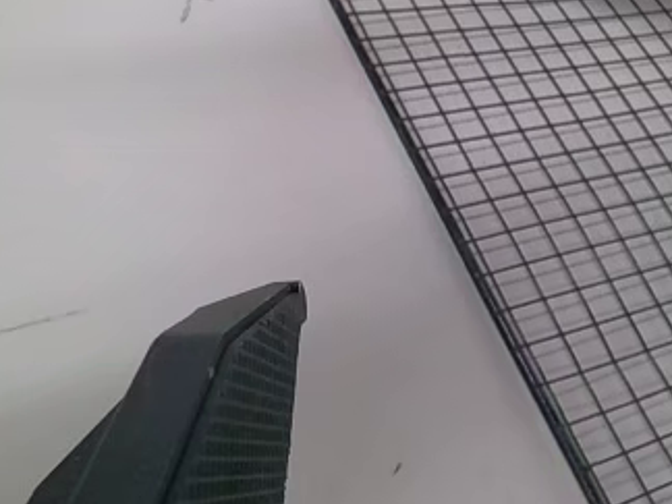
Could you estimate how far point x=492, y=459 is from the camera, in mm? 217 mm
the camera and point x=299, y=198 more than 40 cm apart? no
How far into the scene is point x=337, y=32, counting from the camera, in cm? 30.0 cm
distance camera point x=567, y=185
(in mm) 277 mm
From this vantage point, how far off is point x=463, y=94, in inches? 11.5 in
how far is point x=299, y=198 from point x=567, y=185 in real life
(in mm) 93 mm
